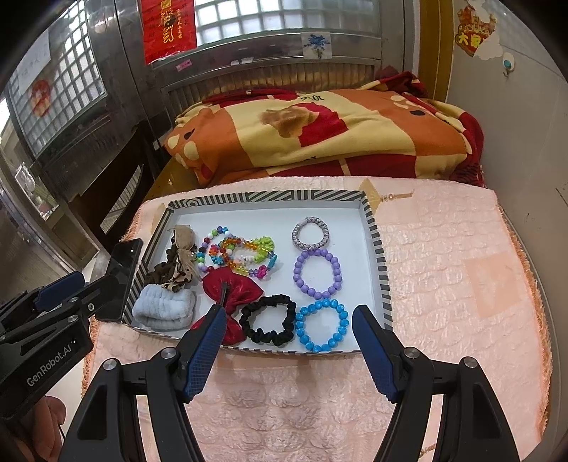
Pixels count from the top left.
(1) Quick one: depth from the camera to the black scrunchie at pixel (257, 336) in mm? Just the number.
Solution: 221
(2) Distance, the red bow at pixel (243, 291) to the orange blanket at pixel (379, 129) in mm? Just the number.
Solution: 322
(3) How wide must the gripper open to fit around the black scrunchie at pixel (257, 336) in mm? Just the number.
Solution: 60
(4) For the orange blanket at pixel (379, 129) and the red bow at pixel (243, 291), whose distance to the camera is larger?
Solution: orange blanket
